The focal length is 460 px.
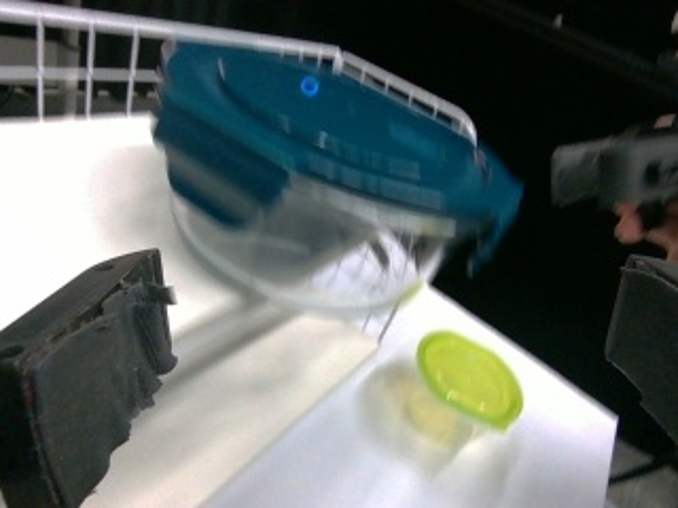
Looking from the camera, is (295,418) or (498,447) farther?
(498,447)

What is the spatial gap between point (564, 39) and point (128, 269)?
120.9 centimetres

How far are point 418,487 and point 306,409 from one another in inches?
4.37

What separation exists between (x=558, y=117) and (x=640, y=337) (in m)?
1.17

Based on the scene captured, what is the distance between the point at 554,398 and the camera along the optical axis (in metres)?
0.53

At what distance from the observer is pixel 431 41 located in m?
1.20

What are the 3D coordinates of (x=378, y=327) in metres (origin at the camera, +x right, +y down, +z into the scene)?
(0.044, 0.082, 0.515)

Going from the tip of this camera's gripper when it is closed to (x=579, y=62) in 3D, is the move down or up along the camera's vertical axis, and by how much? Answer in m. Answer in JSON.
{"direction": "up", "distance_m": 0.447}

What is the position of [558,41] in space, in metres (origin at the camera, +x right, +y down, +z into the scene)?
(0.503, -0.489, 1.043)

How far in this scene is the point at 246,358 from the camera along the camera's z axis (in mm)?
400

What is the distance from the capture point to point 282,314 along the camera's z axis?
462 millimetres

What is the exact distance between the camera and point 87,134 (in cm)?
25.2

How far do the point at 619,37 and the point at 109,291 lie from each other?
123.3cm

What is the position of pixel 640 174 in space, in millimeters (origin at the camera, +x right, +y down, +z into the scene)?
(121, -32, 182)

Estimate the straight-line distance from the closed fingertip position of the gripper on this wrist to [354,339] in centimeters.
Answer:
36.7

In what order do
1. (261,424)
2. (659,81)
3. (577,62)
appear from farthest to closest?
(577,62)
(659,81)
(261,424)

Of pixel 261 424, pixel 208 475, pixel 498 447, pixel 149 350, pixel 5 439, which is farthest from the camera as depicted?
pixel 498 447

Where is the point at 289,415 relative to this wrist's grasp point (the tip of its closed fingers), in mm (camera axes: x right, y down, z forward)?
(-51, 122, 255)

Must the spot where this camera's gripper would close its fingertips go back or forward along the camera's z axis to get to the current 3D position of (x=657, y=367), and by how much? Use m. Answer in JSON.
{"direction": "back", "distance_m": 0.034}

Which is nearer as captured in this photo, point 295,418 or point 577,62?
point 295,418

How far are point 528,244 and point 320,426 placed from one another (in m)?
0.89

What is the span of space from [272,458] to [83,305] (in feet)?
1.04

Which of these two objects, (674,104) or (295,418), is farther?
(674,104)

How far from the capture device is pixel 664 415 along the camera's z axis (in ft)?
0.26

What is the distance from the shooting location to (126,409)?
0.08 m

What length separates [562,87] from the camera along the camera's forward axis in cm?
107.1

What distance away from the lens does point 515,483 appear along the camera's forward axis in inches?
16.11
